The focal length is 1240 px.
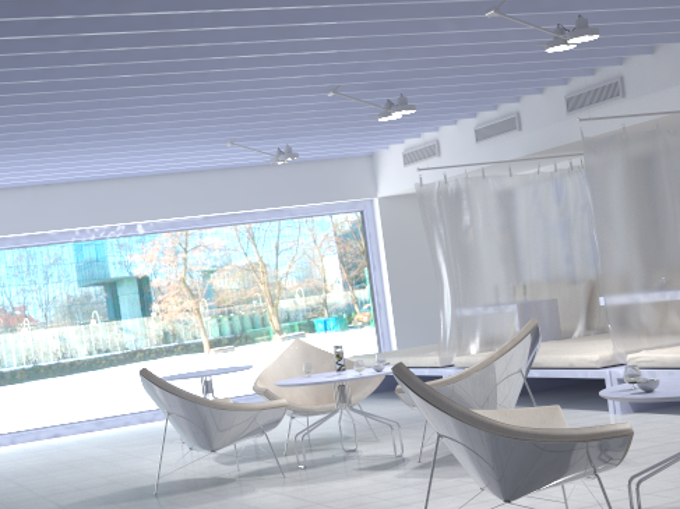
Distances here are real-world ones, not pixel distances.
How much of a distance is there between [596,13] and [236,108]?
263 cm

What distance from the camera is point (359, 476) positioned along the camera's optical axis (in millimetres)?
6961

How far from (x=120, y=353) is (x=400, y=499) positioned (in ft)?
27.2

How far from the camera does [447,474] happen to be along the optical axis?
663cm

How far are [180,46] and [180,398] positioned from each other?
78.4 inches

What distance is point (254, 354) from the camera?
14.5m

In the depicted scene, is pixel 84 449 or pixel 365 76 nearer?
pixel 365 76

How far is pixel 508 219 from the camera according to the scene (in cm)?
1065

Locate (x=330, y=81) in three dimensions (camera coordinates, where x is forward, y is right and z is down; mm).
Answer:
(8522, -72, -1167)

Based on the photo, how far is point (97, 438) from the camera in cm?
1123

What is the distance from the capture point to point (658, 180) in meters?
8.62

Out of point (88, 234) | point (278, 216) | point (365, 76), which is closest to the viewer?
point (365, 76)

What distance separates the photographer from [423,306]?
13.5m

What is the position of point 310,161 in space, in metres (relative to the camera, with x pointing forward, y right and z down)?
(13.07, -0.31, -0.97)

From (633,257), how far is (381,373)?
2.12m

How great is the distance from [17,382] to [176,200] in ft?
9.40

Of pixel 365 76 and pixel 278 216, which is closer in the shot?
pixel 365 76

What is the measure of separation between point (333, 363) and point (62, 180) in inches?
167

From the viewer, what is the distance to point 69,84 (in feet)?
24.3

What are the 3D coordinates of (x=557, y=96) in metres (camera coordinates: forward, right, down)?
(10.31, 1.75, -1.27)

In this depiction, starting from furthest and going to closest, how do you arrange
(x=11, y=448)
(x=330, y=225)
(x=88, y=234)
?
1. (x=330, y=225)
2. (x=88, y=234)
3. (x=11, y=448)

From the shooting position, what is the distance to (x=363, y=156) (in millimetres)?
13333
